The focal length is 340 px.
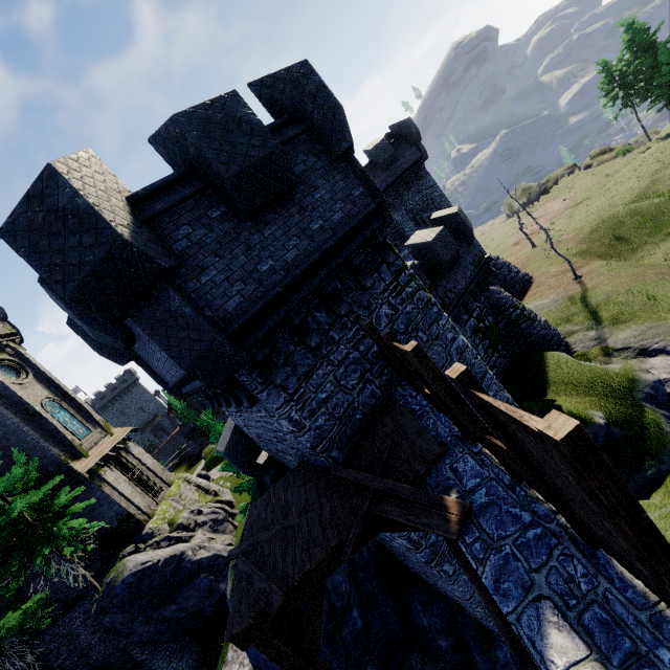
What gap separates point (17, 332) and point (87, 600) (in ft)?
64.6

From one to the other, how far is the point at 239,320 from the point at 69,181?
2.80 meters

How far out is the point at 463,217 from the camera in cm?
1714

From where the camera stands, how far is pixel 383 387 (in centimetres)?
733

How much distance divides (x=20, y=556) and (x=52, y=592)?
7020mm

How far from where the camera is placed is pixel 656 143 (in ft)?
119

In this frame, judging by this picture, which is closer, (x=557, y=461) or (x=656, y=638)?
(x=557, y=461)

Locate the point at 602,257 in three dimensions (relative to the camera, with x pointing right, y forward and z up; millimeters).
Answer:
(19225, 24078, 5606)

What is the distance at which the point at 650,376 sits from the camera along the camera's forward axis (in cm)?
1358

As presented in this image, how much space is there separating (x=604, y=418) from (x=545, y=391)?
2.56 metres

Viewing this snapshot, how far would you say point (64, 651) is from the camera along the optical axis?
2052 cm

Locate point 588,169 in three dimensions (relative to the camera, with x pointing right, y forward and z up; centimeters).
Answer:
(3730, 4922, 2438)

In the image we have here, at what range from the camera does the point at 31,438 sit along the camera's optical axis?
21766 mm

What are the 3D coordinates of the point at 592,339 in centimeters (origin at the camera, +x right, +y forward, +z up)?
(1356, 1767, -25)

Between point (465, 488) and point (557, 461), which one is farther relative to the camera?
point (465, 488)

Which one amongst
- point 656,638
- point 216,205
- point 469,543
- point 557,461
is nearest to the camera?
point 557,461

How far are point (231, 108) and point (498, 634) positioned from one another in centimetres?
1228

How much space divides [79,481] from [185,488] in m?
8.23

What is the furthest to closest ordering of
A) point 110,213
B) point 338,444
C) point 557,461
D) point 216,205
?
point 338,444 > point 216,205 > point 110,213 > point 557,461

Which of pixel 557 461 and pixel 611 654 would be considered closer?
pixel 557 461

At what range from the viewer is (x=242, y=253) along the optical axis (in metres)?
5.84

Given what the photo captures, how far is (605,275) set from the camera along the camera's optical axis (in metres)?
21.0

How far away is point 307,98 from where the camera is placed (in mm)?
6918
